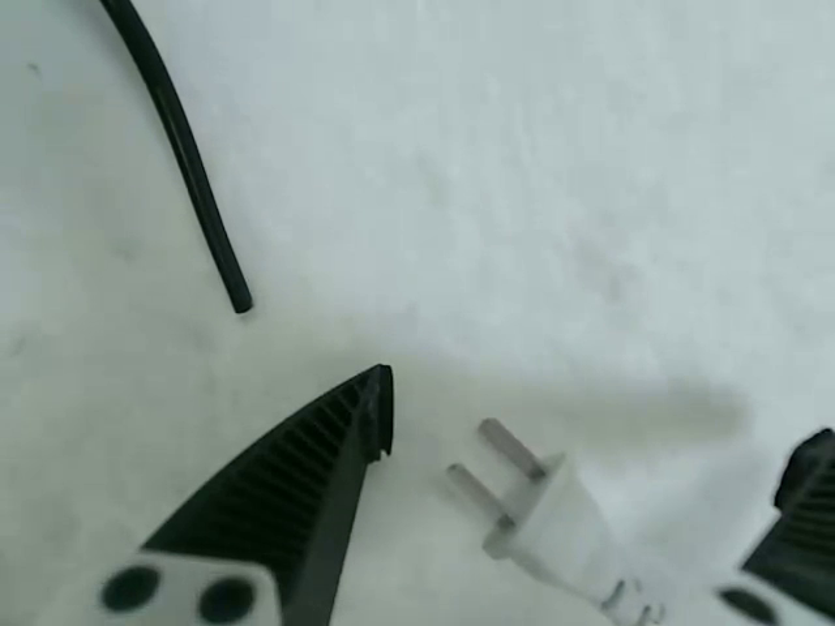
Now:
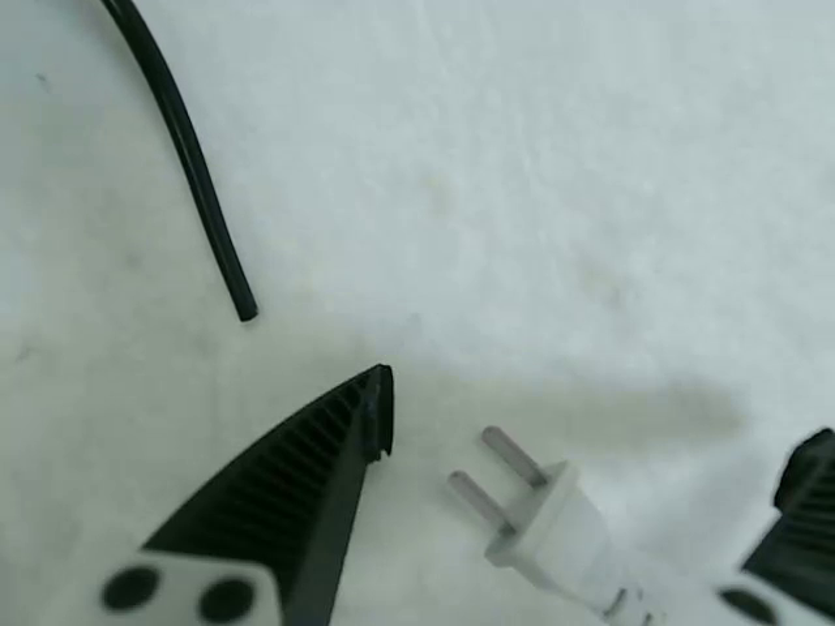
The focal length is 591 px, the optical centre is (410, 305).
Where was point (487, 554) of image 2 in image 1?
[485, 547]
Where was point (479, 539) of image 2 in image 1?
[477, 531]
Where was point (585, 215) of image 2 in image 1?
[583, 206]
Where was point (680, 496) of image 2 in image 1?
[678, 487]
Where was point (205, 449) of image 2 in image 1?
[201, 442]
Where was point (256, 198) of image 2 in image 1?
[251, 189]
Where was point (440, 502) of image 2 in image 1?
[438, 495]
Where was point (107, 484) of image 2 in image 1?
[103, 478]
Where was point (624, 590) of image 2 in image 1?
[622, 582]
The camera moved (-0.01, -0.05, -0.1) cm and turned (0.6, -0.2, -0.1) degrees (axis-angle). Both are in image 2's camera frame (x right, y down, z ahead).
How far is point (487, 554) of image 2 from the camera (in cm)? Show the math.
Match in image 1: (485, 547)
Lens distortion: small
With the camera's turn undone = (485, 547) rotated by (-0.6, 0.2, 0.1) degrees = (487, 555)
Shift in y = 555 − 554 = 1 px, too small to triangulate
Estimated depth ≈ 12.9 cm
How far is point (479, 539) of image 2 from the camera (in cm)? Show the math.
Match in image 1: (477, 531)
Lens distortion: small
With the camera's turn undone = (477, 531) rotated by (-0.6, 0.2, 0.1) degrees = (479, 538)
Shift in y = 538 − 539 = -1 px, too small to triangulate
Estimated depth ≈ 13.3 cm
